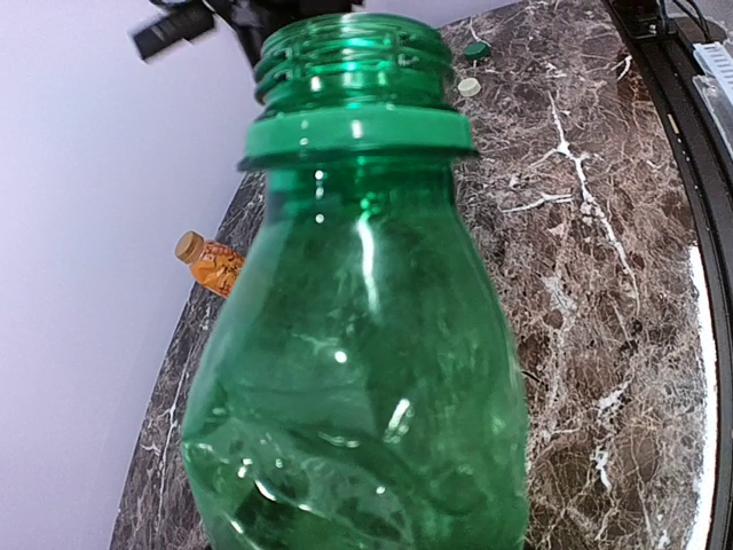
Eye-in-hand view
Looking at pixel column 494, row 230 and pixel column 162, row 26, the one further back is pixel column 494, row 230.
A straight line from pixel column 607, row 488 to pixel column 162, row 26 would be 40.9 cm long.
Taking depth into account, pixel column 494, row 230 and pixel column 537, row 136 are 12.9 cm apart.
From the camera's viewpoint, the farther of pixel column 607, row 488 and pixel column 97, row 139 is pixel column 97, row 139.
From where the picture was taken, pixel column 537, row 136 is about 37.8 cm away.
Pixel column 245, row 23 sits 23.3 cm from the camera.
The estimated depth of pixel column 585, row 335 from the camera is 25.8 cm.
